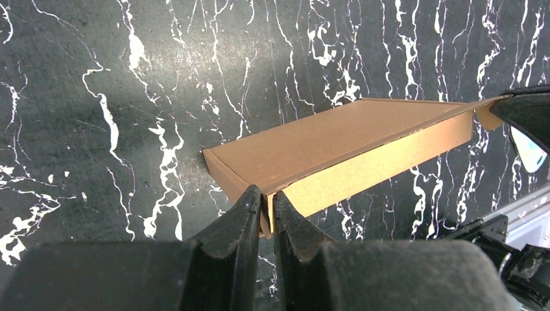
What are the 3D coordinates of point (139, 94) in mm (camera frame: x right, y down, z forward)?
(-114, -55, 244)

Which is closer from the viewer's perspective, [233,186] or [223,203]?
[233,186]

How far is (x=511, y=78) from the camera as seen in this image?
45.8 centimetres

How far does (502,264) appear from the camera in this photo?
445 mm

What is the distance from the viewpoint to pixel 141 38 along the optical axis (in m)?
0.235

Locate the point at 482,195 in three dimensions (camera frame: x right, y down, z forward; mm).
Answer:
(382, 67, 499)

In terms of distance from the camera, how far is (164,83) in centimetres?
25.0

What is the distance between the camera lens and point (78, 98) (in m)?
0.226

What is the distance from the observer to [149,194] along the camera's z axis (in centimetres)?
26.6

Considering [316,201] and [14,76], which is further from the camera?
[14,76]

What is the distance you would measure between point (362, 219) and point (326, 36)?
24.3 centimetres

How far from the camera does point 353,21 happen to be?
1.030 feet

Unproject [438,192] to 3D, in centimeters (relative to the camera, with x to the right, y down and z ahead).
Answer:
(27.0, 5.5, 44.5)

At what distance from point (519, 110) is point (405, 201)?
0.812 feet

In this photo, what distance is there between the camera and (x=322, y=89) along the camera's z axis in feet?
1.040

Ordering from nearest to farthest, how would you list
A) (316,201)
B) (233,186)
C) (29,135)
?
(316,201), (233,186), (29,135)

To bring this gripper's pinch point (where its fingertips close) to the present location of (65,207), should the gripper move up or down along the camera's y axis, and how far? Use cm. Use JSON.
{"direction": "down", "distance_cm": 2.4}

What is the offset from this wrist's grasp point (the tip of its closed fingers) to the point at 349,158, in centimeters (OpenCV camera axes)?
(5.2, -1.8, 2.5)

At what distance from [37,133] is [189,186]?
0.129 meters

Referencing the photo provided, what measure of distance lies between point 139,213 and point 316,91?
0.735 feet

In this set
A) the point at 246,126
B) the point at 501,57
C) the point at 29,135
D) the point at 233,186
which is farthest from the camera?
the point at 501,57

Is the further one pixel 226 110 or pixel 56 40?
pixel 226 110

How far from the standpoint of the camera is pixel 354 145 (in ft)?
0.644

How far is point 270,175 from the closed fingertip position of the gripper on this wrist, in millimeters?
28

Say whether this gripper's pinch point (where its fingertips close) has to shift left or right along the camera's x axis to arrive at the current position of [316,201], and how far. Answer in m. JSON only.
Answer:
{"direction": "right", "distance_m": 0.031}

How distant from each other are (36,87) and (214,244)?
0.758 ft

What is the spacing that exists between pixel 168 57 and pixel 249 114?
0.091 meters
